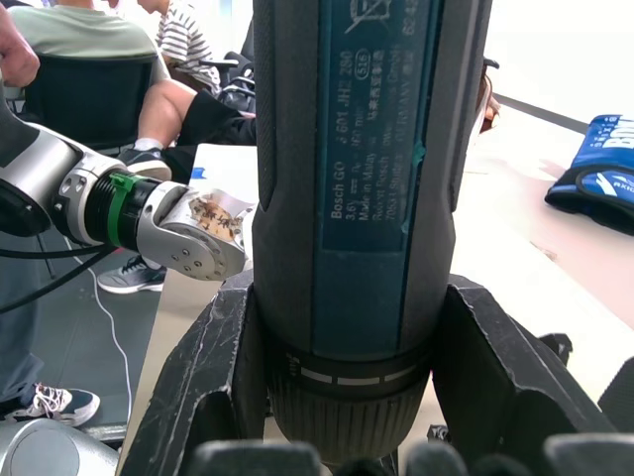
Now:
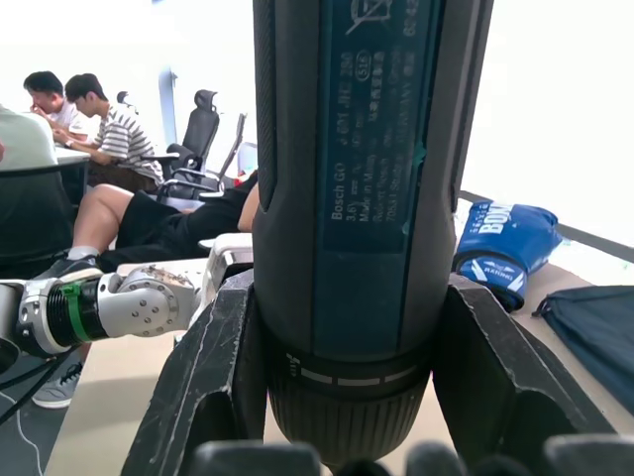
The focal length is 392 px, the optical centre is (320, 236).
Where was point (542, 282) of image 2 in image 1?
out of view
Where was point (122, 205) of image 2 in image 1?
[185, 103]
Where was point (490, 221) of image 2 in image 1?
[620, 135]
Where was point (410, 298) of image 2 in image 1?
on the gripper
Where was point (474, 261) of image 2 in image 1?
[599, 174]
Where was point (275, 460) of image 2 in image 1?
on the gripper
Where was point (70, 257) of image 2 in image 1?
[137, 147]
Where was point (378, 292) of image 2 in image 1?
on the gripper
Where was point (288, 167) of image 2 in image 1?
on the gripper
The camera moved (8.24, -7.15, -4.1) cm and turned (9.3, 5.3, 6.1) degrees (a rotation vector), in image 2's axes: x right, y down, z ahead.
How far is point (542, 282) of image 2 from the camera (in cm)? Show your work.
Match in image 1: out of view, so can't triangulate
Depth ≈ 66.5 cm
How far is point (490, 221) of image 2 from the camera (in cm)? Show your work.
Match in image 1: (620, 135)
Lens distortion: small
With the camera's turn undone = (620, 135) rotated by (-9.3, -5.3, -6.1) degrees = (550, 178)
Disparity in x = 550 - 490 = 60 px
Pixels from centre = 550 - 320 = 230 px
Depth = (focal length × move right - pixels from centre × move ahead) / disparity = (392 × 8.24 - 230 × (-4.1)) / 60 = (3230.08 - (-943)) / 60 = 4173.08 / 60 = 69.6 cm
